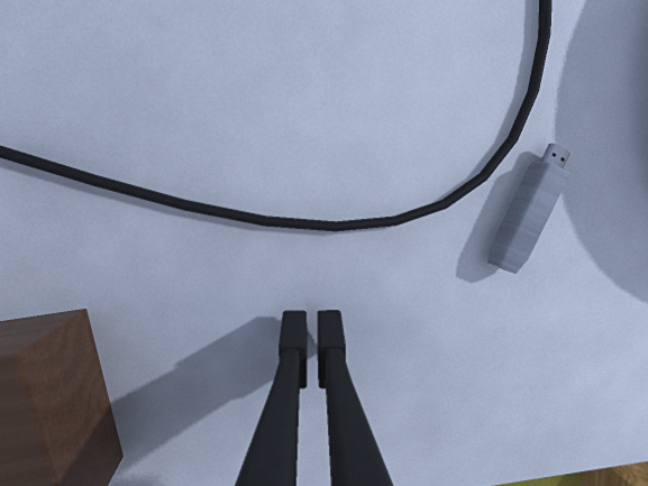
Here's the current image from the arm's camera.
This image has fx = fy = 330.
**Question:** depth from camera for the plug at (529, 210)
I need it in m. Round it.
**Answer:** About 0.11m.

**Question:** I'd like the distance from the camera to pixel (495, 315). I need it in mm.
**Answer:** About 123mm.

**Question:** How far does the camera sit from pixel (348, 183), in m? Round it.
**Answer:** About 0.11m.

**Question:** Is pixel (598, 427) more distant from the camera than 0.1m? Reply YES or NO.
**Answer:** YES.

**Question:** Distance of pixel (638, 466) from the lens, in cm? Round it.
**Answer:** About 92cm.

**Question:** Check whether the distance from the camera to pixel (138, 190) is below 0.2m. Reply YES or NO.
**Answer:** YES.

